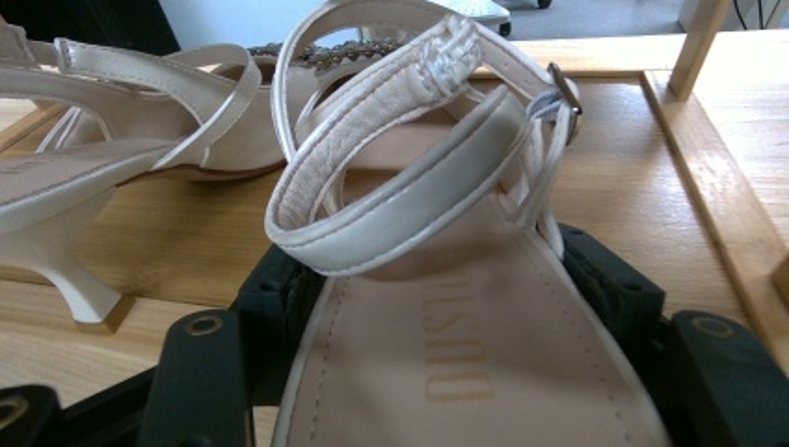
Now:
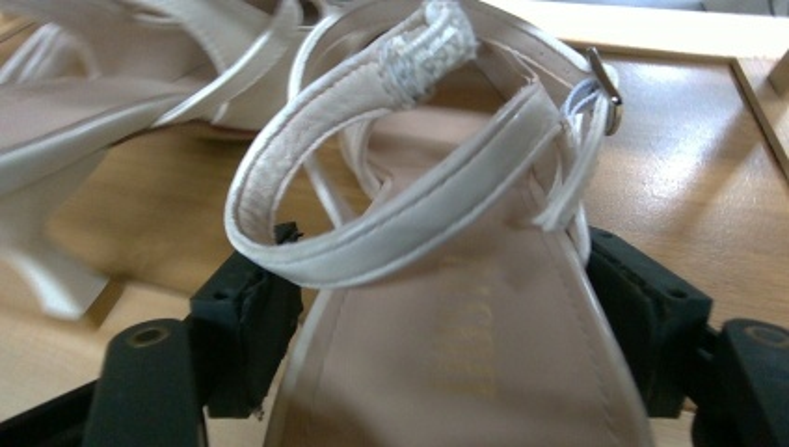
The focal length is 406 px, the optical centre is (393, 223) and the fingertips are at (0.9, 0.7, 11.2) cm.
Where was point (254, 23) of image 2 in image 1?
[224, 88]
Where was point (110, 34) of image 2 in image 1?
[119, 109]
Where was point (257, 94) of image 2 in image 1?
[231, 140]
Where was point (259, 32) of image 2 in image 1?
[229, 94]
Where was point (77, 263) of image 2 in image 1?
[98, 280]
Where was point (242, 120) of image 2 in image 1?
[224, 162]
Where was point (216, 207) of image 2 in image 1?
[209, 234]
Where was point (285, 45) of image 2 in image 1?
[248, 101]
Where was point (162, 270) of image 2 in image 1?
[167, 287]
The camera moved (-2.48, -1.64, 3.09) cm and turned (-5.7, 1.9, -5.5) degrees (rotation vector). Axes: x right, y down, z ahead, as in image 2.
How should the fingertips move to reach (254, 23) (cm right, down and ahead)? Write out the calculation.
In image 1: (224, 88)
Lens distortion: small
Corrected for the turn = (224, 88) rotated by (5.7, -1.9, 5.5) degrees = (217, 22)
Disparity in x = 217 - 254 = -37 px
Pixels from centre = 217 - 393 = -176 px
Depth = (focal length × move right - pixels from centre × move ahead) / disparity = (406 × (-2.48) - (-176) × 3.09) / (-37) = (-1006.88 - (-543.84)) / (-37) = -463.04 / (-37) = 12.5 cm
Right of the camera = (x - centre x) × depth / focal length = (254 - 393) × 12.5 / 406 = -4.3 cm
Down from the camera = (y - centre y) × depth / focal length = (23 - 223) × 12.5 / 406 = -6.2 cm
Offset = (right, down, depth) - fingertips = (-4.3, -6.2, 12.5) - (0.9, 0.7, 11.2) = (-5.2, -6.9, 1.3) cm
Would the fingertips close on that exact spot? no
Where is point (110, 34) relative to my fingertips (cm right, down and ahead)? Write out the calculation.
In image 1: (119, 109)
Lens distortion: small
Corrected for the turn = (119, 109) rotated by (5.7, -1.9, 5.5) degrees = (103, 32)
Disparity in x = 103 - 110 = -7 px, too small to triangulate
Depth ≈ 13.6 cm
Right of the camera = (x - centre x) × depth / focal length = (110 - 393) × 13.6 / 406 = -9.5 cm
Down from the camera = (y - centre y) × depth / focal length = (34 - 223) × 13.6 / 406 = -6.3 cm
Offset = (right, down, depth) - fingertips = (-9.5, -6.3, 13.6) - (0.9, 0.7, 11.2) = (-10.4, -7.0, 2.4) cm
Would the fingertips close on that exact spot? no
